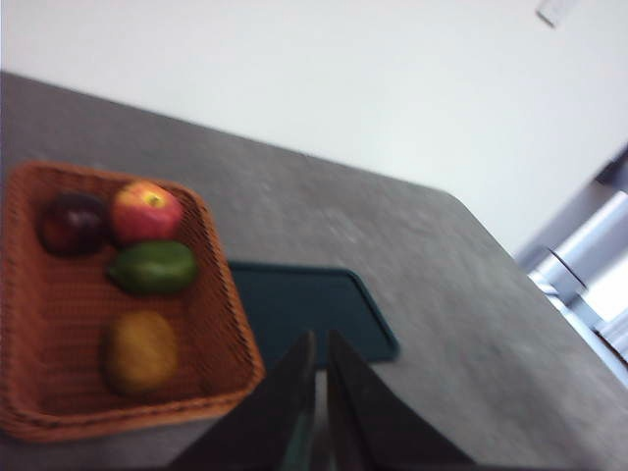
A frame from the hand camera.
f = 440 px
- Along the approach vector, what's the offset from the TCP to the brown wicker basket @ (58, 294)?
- 25.9 cm
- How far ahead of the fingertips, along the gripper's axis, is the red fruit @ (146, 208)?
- 33.0 cm
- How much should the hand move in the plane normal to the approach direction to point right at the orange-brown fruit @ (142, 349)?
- 14.4 cm to the left, 13.9 cm down
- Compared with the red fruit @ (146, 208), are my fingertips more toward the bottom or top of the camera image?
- bottom
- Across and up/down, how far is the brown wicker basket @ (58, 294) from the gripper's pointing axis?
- 24.1 cm to the left, 12.2 cm down
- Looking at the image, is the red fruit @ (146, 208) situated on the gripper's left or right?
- left
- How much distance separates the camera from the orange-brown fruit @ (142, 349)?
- 35.8 cm
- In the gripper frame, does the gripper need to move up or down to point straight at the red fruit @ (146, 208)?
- down
